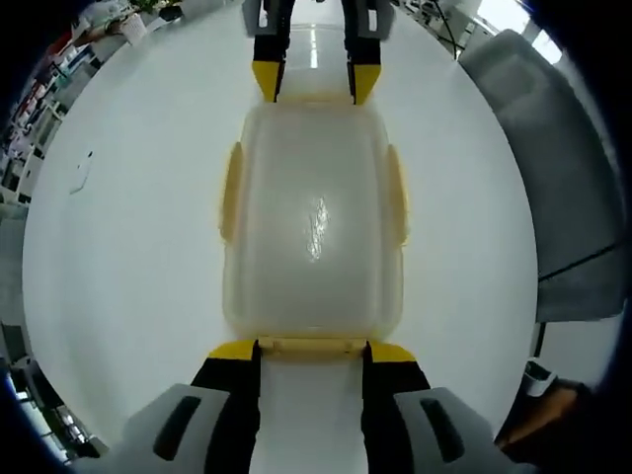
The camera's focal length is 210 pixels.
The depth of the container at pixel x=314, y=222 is 13.0 cm.
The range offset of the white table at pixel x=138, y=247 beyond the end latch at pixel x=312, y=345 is 2.4 cm.
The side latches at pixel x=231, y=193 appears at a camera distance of 13.4 cm.
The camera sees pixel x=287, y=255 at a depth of 12.6 cm.
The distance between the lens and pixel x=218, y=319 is 12.2 cm.
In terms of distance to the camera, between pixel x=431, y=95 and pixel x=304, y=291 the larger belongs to pixel x=431, y=95.
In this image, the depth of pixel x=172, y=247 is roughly 12.9 cm.
